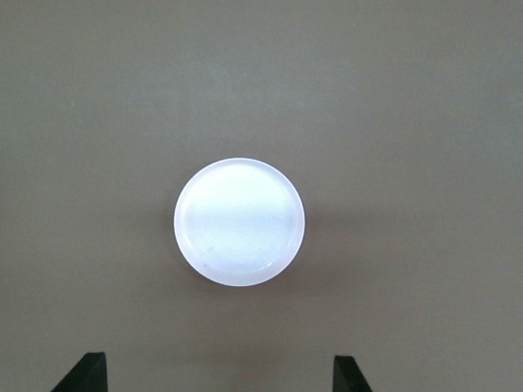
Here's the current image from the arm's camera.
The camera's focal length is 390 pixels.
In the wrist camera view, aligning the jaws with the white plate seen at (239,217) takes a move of 0 millimetres to the right and 23 millimetres up.
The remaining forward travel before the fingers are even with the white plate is 392 millimetres.
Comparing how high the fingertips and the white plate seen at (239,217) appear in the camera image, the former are lower.
